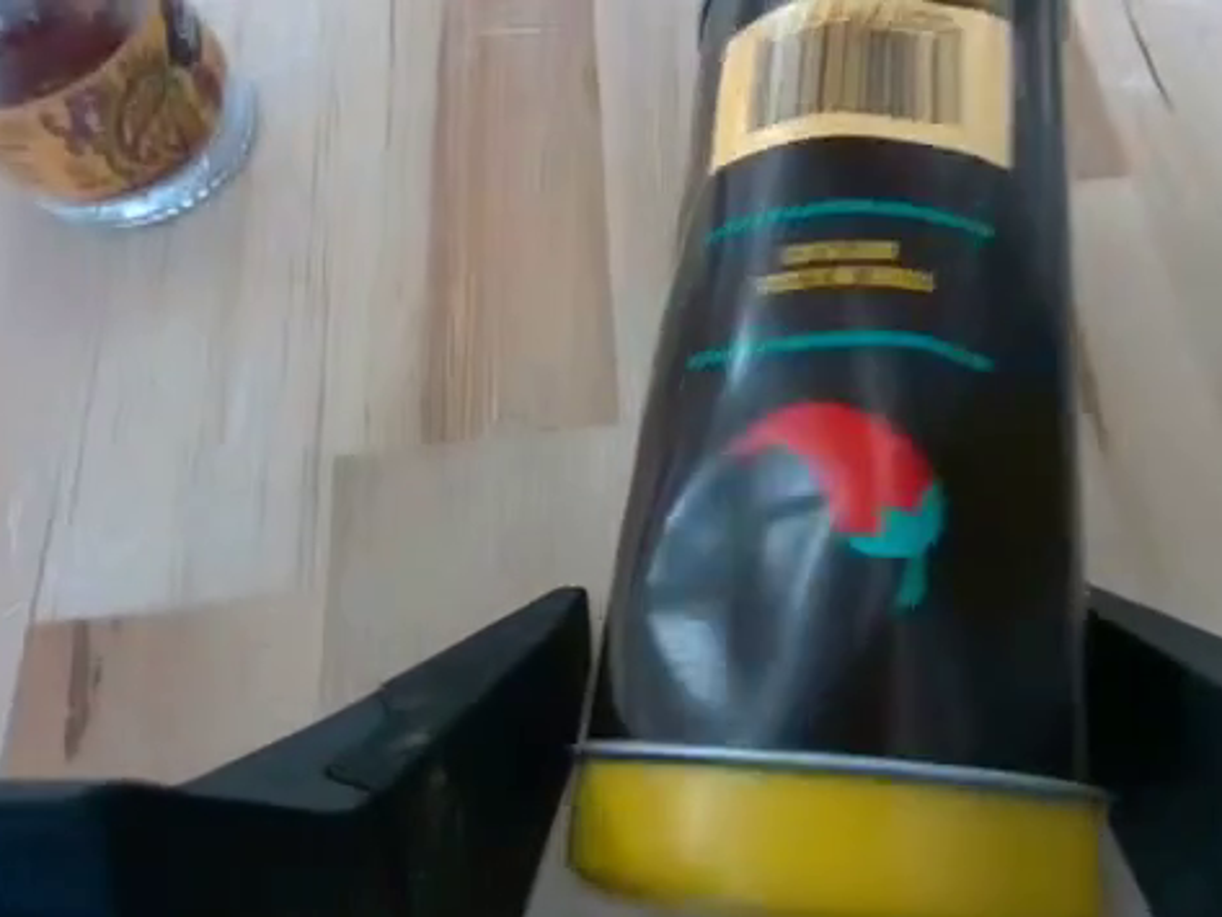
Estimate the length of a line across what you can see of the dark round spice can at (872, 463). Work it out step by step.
True span: about 4.2 cm
Endpoints: (636, 463), (1073, 463)
Span in the image = 1073 - 636 = 437 px
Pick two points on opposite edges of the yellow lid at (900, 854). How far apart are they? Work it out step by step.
True span: about 4.4 cm
Endpoints: (575, 828), (1097, 871)
Span in the image = sqrt((1097 - 575)^2 + (871 - 828)^2) = 524 px
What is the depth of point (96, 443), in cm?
13.1
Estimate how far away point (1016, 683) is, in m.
0.069
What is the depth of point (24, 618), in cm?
12.1
